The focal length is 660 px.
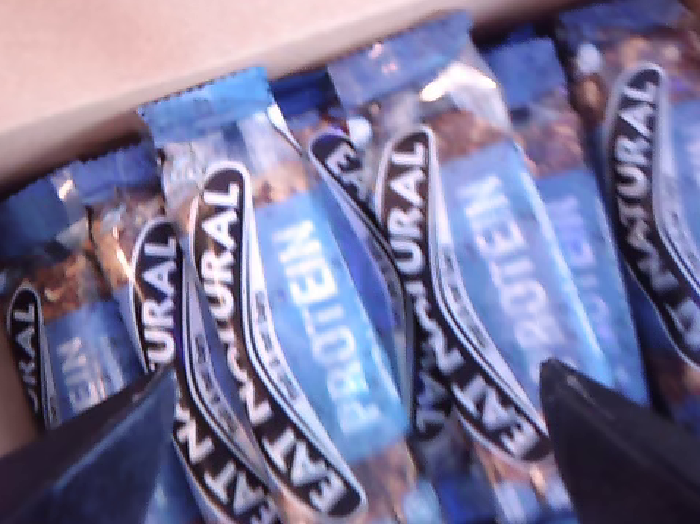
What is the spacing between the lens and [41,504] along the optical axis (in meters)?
0.086

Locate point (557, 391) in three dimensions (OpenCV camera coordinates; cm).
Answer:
(3.8, 2.4, 12.4)

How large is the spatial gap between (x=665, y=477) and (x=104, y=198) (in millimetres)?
150

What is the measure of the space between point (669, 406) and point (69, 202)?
17.9 cm

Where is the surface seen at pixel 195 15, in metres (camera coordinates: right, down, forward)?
(-0.035, -0.056, 0.149)

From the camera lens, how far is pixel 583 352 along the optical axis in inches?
6.61

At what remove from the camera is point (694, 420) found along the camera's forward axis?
189 mm

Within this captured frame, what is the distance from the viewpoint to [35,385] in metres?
0.194

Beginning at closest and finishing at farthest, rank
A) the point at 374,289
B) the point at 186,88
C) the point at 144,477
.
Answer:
the point at 144,477
the point at 186,88
the point at 374,289

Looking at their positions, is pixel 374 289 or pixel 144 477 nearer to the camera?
pixel 144 477

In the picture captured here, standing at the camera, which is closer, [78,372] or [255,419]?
[255,419]

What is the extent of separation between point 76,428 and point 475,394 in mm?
104

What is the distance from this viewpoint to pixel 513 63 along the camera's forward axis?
197mm

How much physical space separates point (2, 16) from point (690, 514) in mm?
156

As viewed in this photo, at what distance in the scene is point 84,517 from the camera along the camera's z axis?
0.096 m

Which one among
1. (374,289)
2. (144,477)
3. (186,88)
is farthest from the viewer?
(374,289)

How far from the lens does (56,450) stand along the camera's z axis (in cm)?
9.6

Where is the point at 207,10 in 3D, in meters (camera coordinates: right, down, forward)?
(-0.033, -0.057, 0.149)

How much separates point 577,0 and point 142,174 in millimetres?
140

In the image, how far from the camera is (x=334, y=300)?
6.56 inches

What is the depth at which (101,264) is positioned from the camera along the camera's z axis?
0.181 m

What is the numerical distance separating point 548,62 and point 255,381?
0.126 meters

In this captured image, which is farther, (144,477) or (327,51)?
(327,51)
